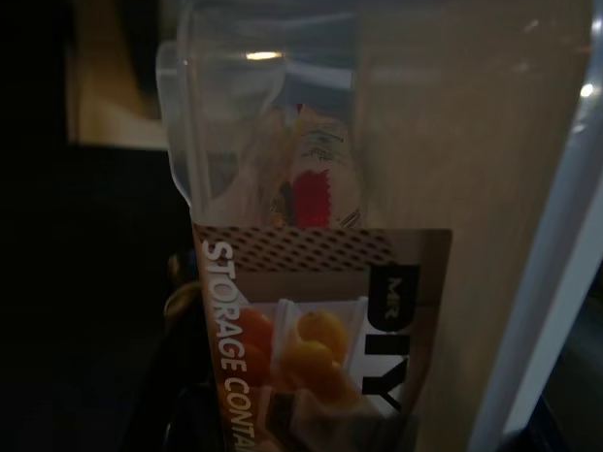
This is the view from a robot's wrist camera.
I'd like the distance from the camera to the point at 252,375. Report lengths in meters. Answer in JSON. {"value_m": 0.066}
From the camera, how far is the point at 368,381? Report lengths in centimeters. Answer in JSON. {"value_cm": 6.6}
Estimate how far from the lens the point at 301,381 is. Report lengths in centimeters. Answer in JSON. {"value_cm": 6.6}
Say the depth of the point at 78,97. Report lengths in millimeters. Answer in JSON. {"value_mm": 483}
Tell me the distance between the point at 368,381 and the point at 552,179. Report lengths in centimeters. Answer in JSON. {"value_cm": 5.2}
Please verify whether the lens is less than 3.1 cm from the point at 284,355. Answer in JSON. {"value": false}
